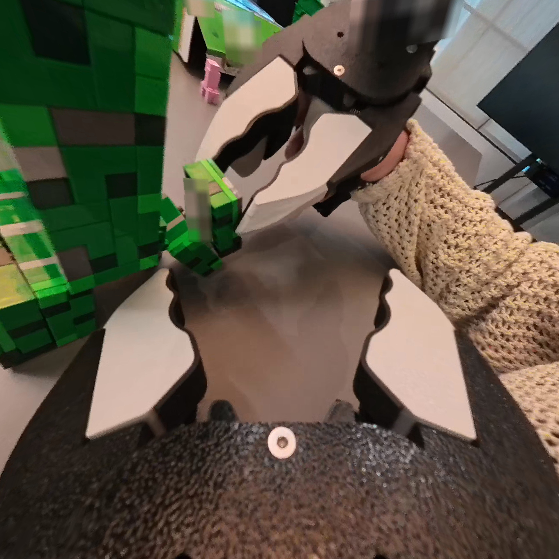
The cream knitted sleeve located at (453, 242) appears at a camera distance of 0.232 meters.
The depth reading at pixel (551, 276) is 0.205 meters.
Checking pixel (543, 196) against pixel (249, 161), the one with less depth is pixel (249, 161).
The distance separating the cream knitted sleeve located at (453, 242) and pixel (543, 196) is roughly 3.636 meters.
